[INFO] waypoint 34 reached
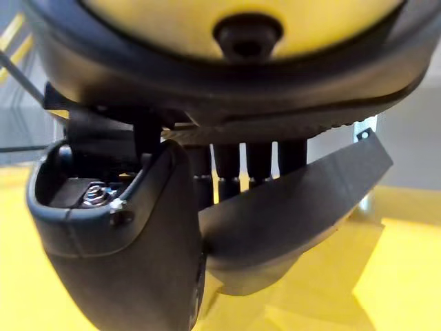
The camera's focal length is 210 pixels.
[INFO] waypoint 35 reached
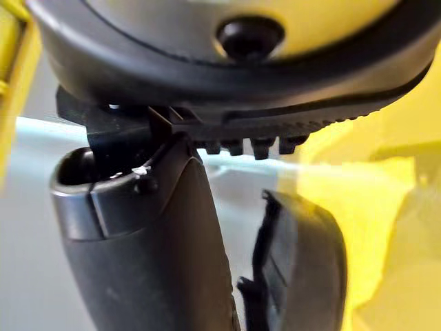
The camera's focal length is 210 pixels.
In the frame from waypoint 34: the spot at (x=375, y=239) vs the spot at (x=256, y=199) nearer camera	spot at (x=256, y=199)
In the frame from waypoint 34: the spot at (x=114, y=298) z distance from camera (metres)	0.056
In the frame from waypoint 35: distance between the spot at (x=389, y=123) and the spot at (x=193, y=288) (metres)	0.127
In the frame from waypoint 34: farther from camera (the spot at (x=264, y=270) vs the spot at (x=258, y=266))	spot at (x=264, y=270)
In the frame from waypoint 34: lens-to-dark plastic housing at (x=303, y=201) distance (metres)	0.100
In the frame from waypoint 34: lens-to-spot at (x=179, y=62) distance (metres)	0.050
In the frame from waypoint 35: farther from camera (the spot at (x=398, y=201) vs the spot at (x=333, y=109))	spot at (x=398, y=201)
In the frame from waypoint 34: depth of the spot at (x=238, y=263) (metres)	0.084
